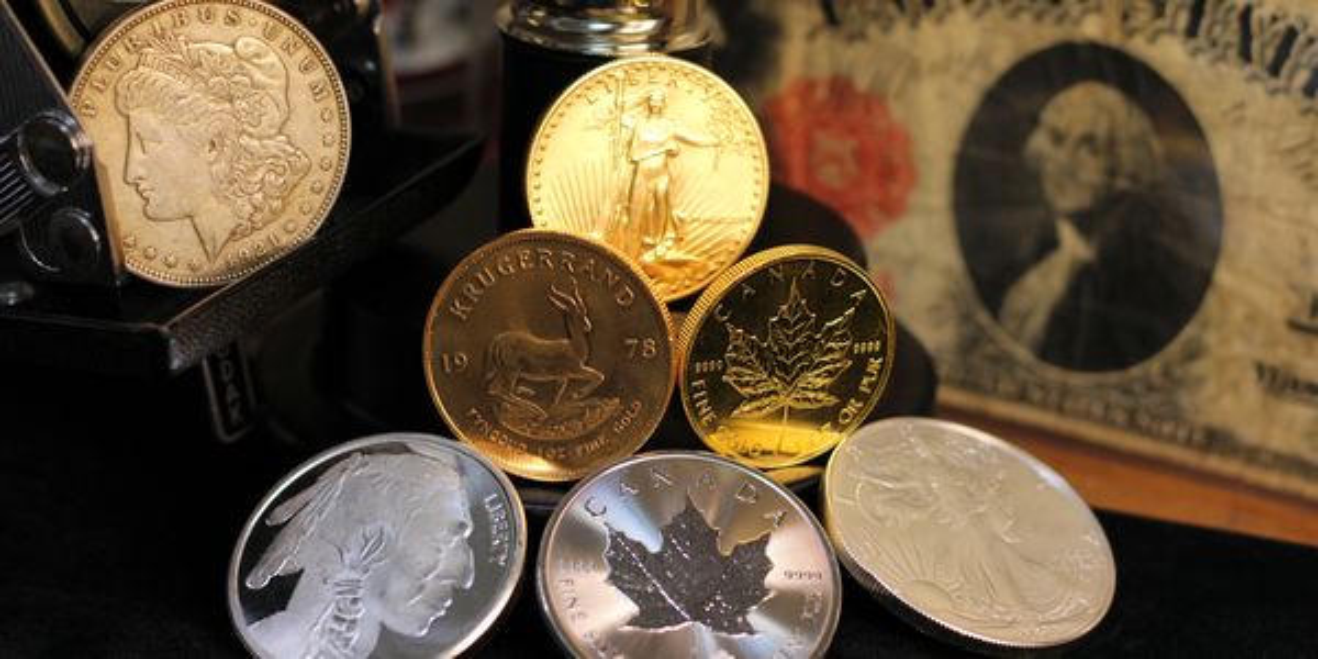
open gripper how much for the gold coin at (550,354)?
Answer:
32 millimetres
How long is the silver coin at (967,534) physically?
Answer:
40 millimetres
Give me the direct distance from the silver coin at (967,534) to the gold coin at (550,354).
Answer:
58 millimetres
